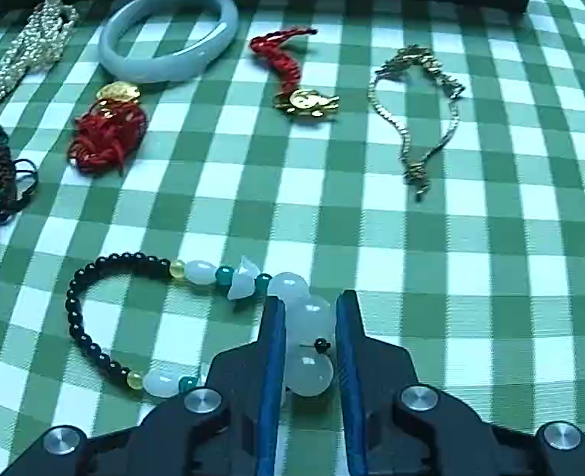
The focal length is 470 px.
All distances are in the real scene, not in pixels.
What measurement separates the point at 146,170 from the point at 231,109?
41 millimetres

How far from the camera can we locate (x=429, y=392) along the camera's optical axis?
0.079 m

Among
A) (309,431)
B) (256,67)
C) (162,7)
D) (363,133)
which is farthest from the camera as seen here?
(162,7)

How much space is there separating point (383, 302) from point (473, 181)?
0.189 ft

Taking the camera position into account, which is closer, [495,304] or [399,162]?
[495,304]

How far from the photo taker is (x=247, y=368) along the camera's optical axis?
92 mm

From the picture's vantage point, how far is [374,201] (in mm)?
156

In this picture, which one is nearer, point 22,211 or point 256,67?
point 22,211

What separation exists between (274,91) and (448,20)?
0.099 meters

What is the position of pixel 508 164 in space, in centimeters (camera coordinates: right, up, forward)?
(8.1, 2.7, 16.1)

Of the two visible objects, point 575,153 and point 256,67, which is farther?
point 256,67

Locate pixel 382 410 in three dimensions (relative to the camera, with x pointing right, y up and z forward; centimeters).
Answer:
(1.6, -3.1, 8.0)

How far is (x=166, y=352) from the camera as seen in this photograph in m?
0.135

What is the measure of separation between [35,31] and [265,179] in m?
0.168

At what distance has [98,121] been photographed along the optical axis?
6.55 inches

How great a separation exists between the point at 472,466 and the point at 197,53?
0.181 meters

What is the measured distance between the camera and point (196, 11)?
0.710 ft

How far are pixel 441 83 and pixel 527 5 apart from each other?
86 millimetres

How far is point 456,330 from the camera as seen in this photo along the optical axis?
133 mm

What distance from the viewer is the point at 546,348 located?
12.8cm

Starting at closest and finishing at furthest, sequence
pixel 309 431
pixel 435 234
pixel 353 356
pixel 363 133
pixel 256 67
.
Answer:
pixel 353 356 < pixel 309 431 < pixel 435 234 < pixel 363 133 < pixel 256 67

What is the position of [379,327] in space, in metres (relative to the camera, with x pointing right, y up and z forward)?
(0.026, -0.027, 0.136)

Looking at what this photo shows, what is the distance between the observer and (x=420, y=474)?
0.067 m
